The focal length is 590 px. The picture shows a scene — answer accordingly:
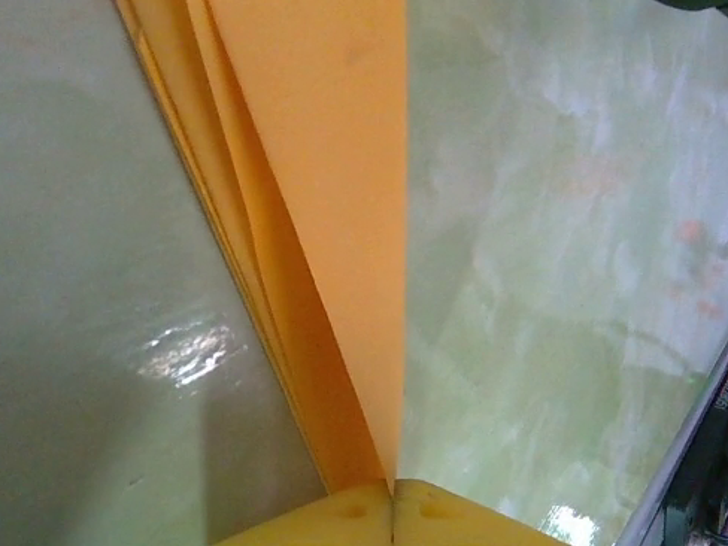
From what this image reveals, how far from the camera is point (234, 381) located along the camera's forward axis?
7.3 cm

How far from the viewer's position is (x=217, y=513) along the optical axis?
0.073 meters

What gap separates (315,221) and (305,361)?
1.9cm

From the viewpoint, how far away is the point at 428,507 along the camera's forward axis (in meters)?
0.080

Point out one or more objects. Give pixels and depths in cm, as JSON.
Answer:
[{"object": "layers", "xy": [327, 158], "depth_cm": 7.3}]

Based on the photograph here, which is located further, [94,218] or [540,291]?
[540,291]

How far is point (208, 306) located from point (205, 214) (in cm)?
1.1

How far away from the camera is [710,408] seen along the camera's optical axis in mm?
312

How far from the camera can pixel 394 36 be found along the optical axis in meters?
0.078

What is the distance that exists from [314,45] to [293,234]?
0.022 m

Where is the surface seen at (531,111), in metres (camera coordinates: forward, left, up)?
(0.118, -0.034, 0.033)

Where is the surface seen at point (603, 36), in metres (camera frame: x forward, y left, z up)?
(0.140, -0.058, 0.057)

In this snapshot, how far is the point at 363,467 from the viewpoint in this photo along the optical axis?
88mm

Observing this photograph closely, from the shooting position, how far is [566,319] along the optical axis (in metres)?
0.147

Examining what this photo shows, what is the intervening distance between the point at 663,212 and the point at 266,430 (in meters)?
0.171

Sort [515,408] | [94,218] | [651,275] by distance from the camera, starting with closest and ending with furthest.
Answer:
1. [94,218]
2. [515,408]
3. [651,275]

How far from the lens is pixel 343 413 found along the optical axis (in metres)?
0.083

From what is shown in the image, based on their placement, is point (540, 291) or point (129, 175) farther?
point (540, 291)
